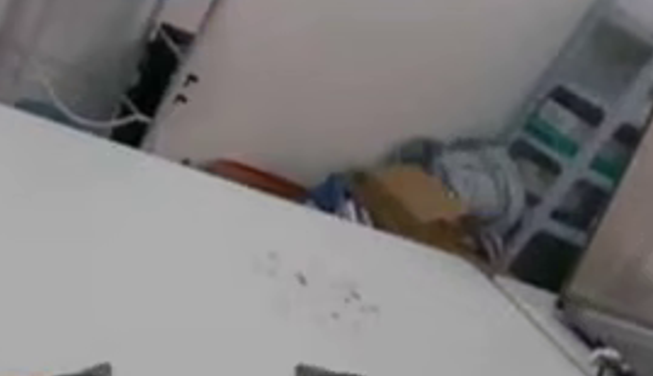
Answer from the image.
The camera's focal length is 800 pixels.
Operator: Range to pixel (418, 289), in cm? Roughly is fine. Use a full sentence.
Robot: The distance between the lens and pixel (418, 289) is 77 cm.
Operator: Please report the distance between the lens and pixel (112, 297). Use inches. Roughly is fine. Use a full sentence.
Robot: Seen from the camera, pixel (112, 297) lies at a depth of 18 in.
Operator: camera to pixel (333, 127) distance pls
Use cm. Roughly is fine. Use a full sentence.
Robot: From where the picture was taken, pixel (333, 127) is about 249 cm away.
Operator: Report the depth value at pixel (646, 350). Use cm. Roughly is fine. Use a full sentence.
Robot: Along the camera's viewing axis, pixel (646, 350) is 93 cm out.
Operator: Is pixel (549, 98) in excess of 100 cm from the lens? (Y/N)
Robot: Y.
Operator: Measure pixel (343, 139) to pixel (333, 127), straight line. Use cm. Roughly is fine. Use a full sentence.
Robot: The distance separating pixel (343, 139) and pixel (333, 127) is roughly 6 cm.
